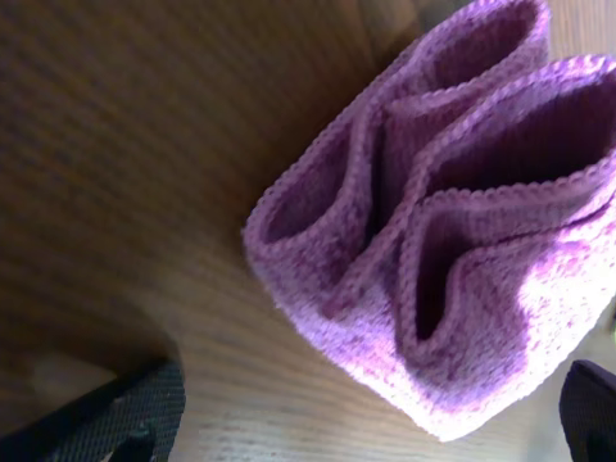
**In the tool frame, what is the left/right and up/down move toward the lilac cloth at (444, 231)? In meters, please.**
Right: 0.018 meters, up: 0.032 meters.

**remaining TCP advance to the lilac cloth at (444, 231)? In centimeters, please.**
1.1 centimeters.

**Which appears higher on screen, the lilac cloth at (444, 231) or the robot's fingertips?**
The lilac cloth at (444, 231).

